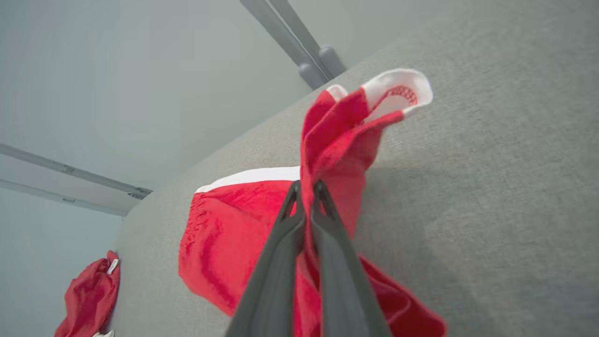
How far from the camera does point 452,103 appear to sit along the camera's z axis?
0.20 metres

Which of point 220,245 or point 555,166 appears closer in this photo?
point 555,166

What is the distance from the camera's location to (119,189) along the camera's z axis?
1.05 m

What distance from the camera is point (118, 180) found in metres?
1.03

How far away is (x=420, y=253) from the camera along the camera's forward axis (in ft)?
0.55

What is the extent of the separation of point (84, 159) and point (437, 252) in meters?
1.19

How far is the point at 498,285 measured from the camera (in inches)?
5.42

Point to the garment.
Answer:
(219, 248)

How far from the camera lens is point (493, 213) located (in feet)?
0.50

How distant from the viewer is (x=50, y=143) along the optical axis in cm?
79.4

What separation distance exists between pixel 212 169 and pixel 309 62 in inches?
15.07

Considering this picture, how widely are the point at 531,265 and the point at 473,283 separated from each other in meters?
0.03

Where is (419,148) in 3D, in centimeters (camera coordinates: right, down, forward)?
(10.5, -1.7, 20.3)

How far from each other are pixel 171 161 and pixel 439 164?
3.196 feet

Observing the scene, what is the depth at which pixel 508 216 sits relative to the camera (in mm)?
149

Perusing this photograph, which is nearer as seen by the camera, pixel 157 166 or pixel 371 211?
pixel 371 211

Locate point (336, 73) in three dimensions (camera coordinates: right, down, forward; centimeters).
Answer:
(10.0, -25.6, 63.0)

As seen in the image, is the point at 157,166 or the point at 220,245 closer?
the point at 220,245
